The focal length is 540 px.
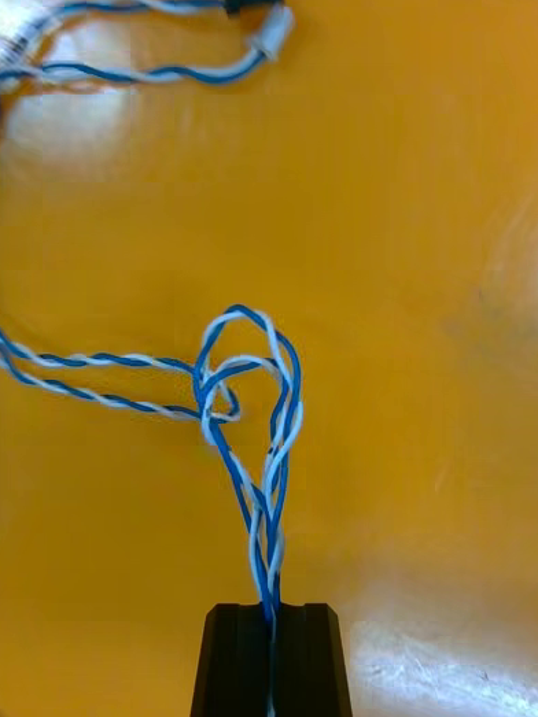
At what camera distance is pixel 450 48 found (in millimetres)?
100

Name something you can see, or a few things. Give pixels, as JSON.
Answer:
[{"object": "blue-and-white cable", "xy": [268, 469]}]

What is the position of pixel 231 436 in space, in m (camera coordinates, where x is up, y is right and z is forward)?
(-0.018, -0.009, 0.123)

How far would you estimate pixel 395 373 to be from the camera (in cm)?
11.8

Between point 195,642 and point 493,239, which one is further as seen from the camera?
point 195,642

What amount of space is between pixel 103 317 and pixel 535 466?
0.335 ft

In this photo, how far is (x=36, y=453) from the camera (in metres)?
0.127

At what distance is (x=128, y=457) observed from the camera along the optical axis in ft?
0.413

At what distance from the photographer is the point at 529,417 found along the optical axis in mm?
119

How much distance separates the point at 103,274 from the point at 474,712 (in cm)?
14.5

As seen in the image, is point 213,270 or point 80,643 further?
point 80,643

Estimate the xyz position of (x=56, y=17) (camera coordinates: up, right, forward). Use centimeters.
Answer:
(6.4, -4.0, 10.1)

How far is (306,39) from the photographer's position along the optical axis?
0.101m

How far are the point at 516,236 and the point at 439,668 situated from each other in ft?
0.358

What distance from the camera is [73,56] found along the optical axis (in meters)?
0.103

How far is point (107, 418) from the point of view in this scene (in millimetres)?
124
